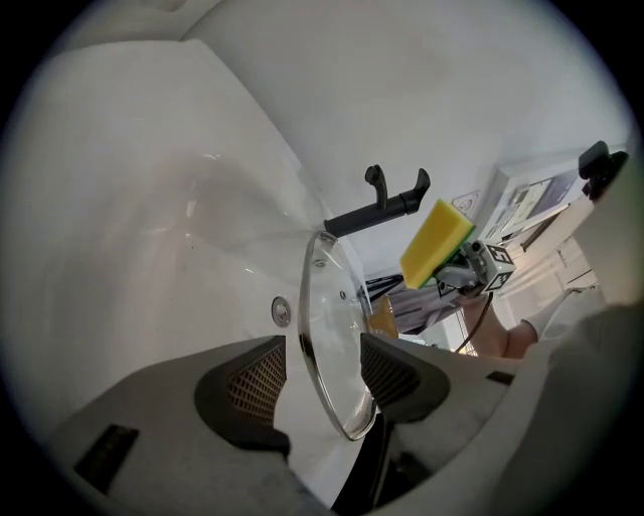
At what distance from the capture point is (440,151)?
24.6cm

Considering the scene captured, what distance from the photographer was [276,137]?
0.561 feet

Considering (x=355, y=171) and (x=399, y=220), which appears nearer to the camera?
(x=355, y=171)

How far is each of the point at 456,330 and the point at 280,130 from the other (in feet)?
18.518

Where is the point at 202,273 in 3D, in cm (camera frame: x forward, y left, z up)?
(15.2, 14.2, -1.7)

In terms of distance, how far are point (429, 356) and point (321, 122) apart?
298 mm

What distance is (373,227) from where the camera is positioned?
43.7 cm

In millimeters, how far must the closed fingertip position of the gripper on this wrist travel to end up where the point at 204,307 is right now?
150

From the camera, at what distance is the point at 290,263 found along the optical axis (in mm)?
273

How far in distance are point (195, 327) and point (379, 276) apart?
759 millimetres

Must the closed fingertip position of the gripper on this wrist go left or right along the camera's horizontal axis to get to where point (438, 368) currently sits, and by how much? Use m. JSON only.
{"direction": "right", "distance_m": 0.034}

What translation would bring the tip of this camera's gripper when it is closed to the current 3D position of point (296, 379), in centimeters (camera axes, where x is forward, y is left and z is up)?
(15.8, 6.4, -19.9)

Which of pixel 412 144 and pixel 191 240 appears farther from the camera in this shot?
pixel 412 144

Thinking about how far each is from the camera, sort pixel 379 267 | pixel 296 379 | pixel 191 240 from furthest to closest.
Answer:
pixel 379 267 > pixel 296 379 > pixel 191 240

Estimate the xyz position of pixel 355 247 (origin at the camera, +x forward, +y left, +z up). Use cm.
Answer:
(50.9, -11.1, 3.9)

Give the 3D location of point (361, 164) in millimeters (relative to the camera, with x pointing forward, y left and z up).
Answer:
(266, -76, 185)

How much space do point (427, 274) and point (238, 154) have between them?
0.296m

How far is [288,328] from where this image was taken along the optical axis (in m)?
0.288

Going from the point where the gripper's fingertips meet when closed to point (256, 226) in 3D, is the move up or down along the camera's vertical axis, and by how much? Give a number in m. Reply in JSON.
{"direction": "up", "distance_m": 0.095}

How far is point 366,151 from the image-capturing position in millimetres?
245

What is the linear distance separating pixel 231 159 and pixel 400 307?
1.064 metres

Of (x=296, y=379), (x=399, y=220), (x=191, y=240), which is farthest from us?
(x=399, y=220)

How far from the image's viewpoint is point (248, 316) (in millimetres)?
206

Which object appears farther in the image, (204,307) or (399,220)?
(399,220)

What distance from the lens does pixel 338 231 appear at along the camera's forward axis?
29.5cm

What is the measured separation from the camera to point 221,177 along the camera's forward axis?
0.110m

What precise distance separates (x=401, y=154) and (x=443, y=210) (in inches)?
6.35
